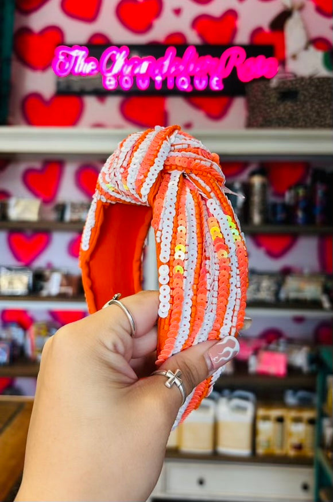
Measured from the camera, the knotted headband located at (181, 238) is 0.292 m away.
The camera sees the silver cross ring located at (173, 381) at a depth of 0.280 m.
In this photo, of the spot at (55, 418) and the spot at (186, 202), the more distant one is the spot at (186, 202).
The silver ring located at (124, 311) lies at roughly 0.282 m from the camera.
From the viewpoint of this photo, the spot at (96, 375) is 0.260 m away.
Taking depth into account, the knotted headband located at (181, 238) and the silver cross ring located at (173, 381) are 0.069 m apart.
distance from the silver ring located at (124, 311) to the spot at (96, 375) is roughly 0.036 m
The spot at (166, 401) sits 0.272 m from the camera.
